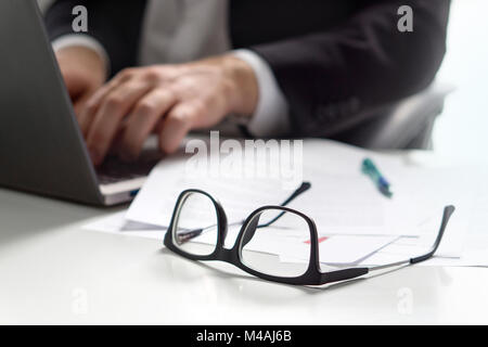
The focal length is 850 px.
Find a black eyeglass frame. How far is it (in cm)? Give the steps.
Location: (313, 258)
Edges: (166, 234), (428, 258)
Apparent span = sqrt((428 - 166)^2 + (258 - 234)^2) = 263 px
Real span: about 14.7 cm
Depth = focal length * real span / apparent span = 850 * 14.7 / 263 = 47.5 cm
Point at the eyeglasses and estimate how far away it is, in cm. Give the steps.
Location: (264, 241)
Edges: (170, 228), (428, 258)
Apparent span = sqrt((428 - 170)^2 + (258 - 228)^2) = 260 px
Real span: about 15.8 cm
Depth = focal length * real span / apparent span = 850 * 15.8 / 260 = 51.7 cm
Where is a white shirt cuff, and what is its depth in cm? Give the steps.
Location: (268, 100)
Edges: (254, 52), (275, 136)
Apparent span = sqrt((275 - 254)^2 + (136 - 52)^2) = 87 px
Real span: about 7.9 cm
Depth = focal length * real span / apparent span = 850 * 7.9 / 87 = 77.2 cm
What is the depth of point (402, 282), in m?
0.476
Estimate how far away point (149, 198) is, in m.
0.575
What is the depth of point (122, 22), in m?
0.955
